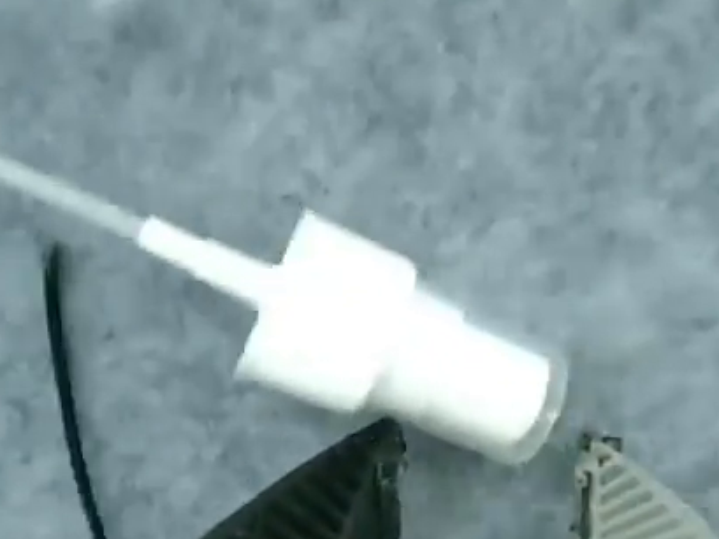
**Is the surface at (36, 522) set back farther from the camera than the surface at (689, 353)? Answer yes or no.**
yes

**depth of the surface at (160, 471)
Use metres. A rough figure will do.**
0.15

**Please determine whether the surface at (447, 378) is closer to the camera than the surface at (194, 485). Answer yes or no.**
yes

**Of the surface at (598, 355) and the surface at (60, 494), which sits deeper in the scene?**
surface at (60, 494)

**what is distance between the surface at (598, 355) and the surface at (160, 471)
Use metres. A rough figure will do.**
0.08

**How distant is the surface at (36, 522) from the surface at (60, 494) (metres)? A rough figure will do.**
0.01

